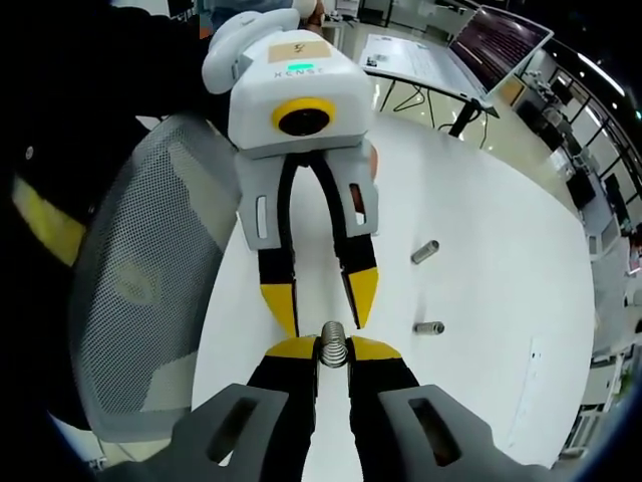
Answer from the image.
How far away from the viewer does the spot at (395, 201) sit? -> It's 32.0 cm away.
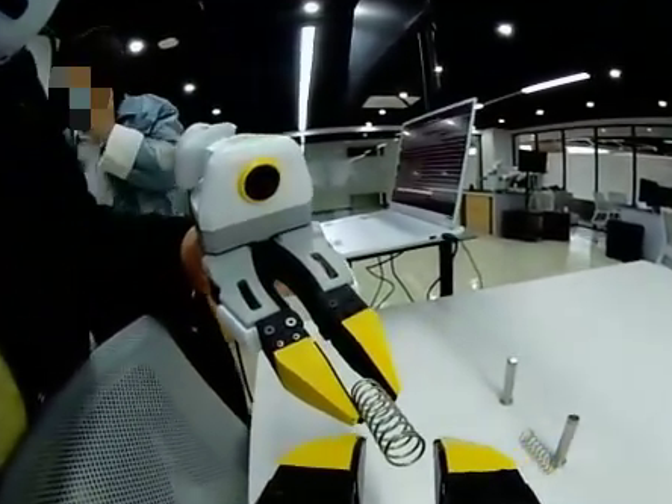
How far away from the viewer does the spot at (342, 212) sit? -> It's 576.3 cm away.
